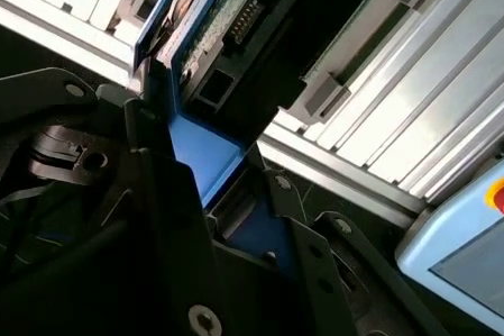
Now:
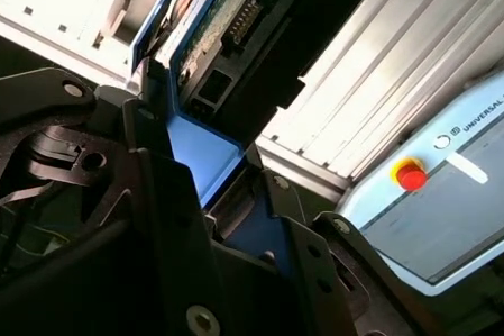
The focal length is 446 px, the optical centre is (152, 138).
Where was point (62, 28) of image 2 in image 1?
[67, 8]
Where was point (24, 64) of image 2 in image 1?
[23, 59]
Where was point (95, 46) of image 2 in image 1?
[110, 31]
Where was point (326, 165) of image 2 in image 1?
[395, 183]
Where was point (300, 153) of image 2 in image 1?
[364, 168]
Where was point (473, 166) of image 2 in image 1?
out of view
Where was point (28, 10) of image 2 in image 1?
out of view
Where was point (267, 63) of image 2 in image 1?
moved
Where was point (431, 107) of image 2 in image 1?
out of view
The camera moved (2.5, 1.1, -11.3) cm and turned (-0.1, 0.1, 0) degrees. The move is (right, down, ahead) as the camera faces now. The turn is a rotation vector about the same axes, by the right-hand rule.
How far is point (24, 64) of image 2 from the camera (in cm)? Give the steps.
Match in image 1: (23, 59)
Lens distortion: small
With the camera's turn undone = (23, 59) rotated by (0.1, -0.1, 0) degrees = (22, 58)
Shift in y = 58 - 64 = -6 px, too small to triangulate
Estimated depth ~ 139.7 cm
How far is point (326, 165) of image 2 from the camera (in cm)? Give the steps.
Match in image 1: (395, 183)
Lens distortion: small
With the camera's turn undone = (395, 183) rotated by (0.1, -0.1, 0) degrees = (394, 182)
Shift in x = 394 - 326 = 68 px
Pixels from centre = 394 - 152 = 242 px
Depth = (focal length * move right - pixels from centre * move ahead) / shift = (446 * 2.5 - 242 * (-11.3)) / 68 = (1115 - (-2734.6)) / 68 = 3849.6 / 68 = 56.6 cm
